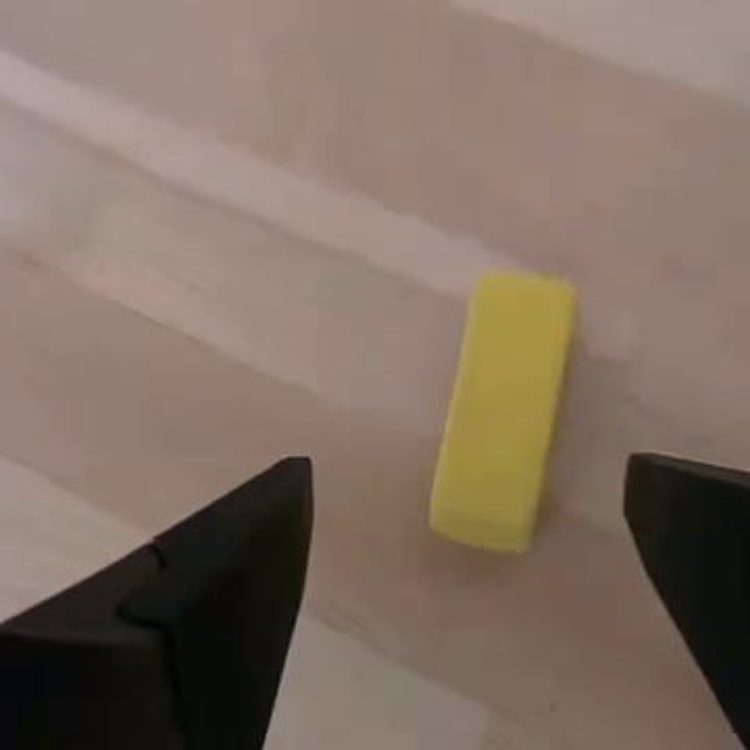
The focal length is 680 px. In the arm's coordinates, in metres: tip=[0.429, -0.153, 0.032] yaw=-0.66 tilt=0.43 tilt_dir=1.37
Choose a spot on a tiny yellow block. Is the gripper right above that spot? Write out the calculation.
Tiny yellow block: at (503, 409)
Spot straight below the gripper: (495, 464)
Offset right in the image: about 0.001 m
Offset up in the image: about 0.011 m
Image right, in the arm's axes = (cos(yaw), sin(yaw)) = (cos(-0.66), sin(-0.66)) = (0.790, -0.613)
Image up, in the arm's axes = (-sin(yaw), cos(yaw)) = (0.613, 0.790)
Move = offset right * image right + offset up * image up = 0.001 * (0.790, -0.613) + 0.011 * (0.613, 0.790) = (0.008, 0.008) m
New position = tip + move = (0.429, -0.153) + (0.008, 0.008) = (0.437, -0.145) m
Distance to move = sqrt(0.008^2 + 0.008^2) = 0.011 m
Lined up (within 0.02 m)? 0.011 < 0.02, so yes
